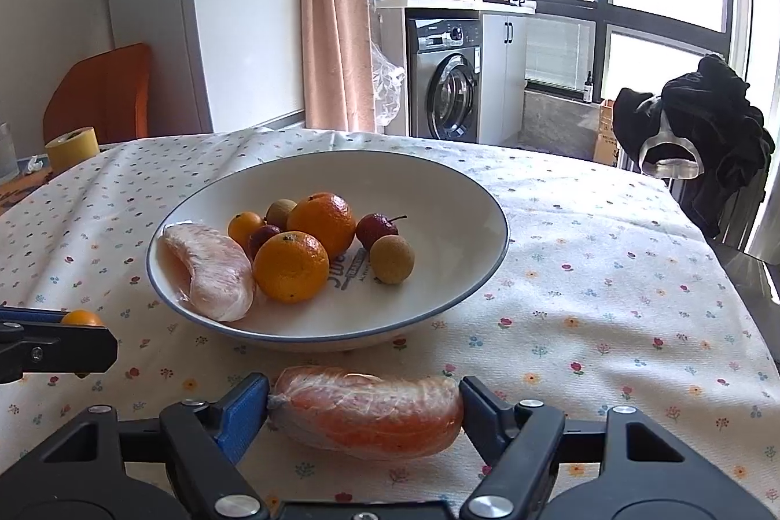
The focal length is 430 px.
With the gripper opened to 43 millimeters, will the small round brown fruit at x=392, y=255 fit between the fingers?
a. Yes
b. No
a.
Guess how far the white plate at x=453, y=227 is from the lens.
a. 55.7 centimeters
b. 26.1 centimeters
b.
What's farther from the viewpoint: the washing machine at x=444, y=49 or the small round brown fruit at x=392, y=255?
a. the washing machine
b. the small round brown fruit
a.
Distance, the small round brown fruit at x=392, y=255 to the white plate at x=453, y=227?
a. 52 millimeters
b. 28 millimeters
a.
